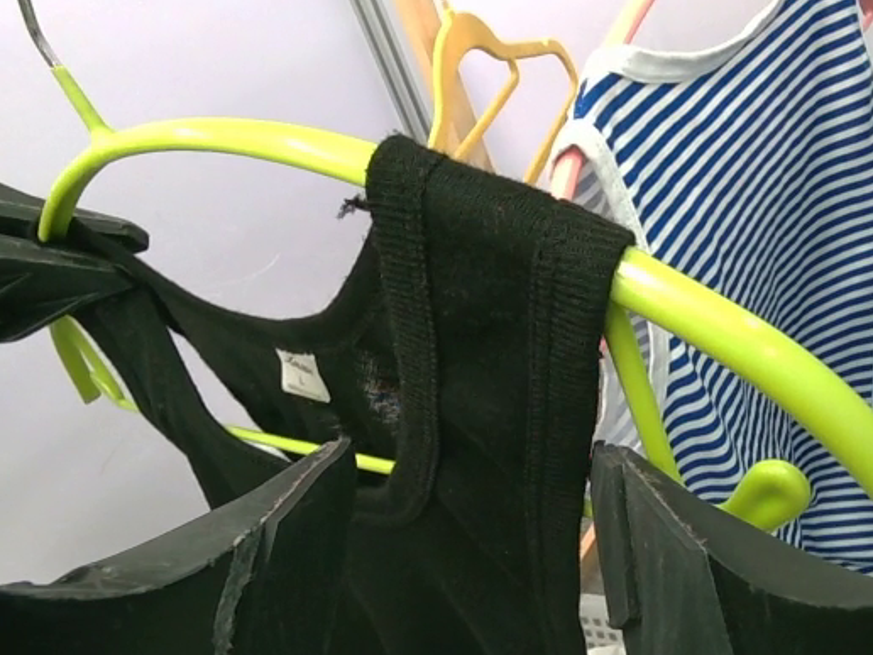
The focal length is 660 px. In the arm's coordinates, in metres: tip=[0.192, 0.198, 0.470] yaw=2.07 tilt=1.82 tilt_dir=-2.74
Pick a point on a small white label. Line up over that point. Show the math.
Small white label: at (301, 378)
Spot straight below the gripper: (513, 542)
Error right in the image ≈ -0.072 m
Error up in the image ≈ 0.084 m
Image right, in the arm's axes = (cos(yaw), sin(yaw)) = (cos(2.07), sin(2.07)) = (-0.479, 0.878)
Image up, in the arm's axes = (-sin(yaw), cos(yaw)) = (-0.878, -0.479)
Move = error right × image right + error up × image up = -0.072 × (-0.479, 0.878) + 0.084 × (-0.878, -0.479) = (-0.039, -0.103) m
New position = tip + move = (0.192, 0.198) + (-0.039, -0.103) = (0.153, 0.095) m
Length of the move = √((-0.039)² + (-0.103)²) = 0.110 m
Lined up to begin with (within 0.02 m)? 0.110 ≥ 0.02, so no
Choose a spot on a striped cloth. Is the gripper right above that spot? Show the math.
Striped cloth: at (738, 153)
Spot straight below the gripper: (513, 542)
Error right in the image ≈ 0.123 m
Error up in the image ≈ 0.225 m
Image right, in the arm's axes = (cos(yaw), sin(yaw)) = (cos(2.07), sin(2.07)) = (-0.479, 0.878)
Image up, in the arm's axes = (-sin(yaw), cos(yaw)) = (-0.878, -0.479)
Move = error right × image right + error up × image up = 0.123 × (-0.479, 0.878) + 0.225 × (-0.878, -0.479) = (-0.256, 0.000) m
New position = tip + move = (0.192, 0.198) + (-0.256, 0.000) = (-0.064, 0.198) m
Length of the move = √((-0.256)² + 0.000²) = 0.256 m
Lined up (within 0.02 m)? 0.256 ≥ 0.02, so no
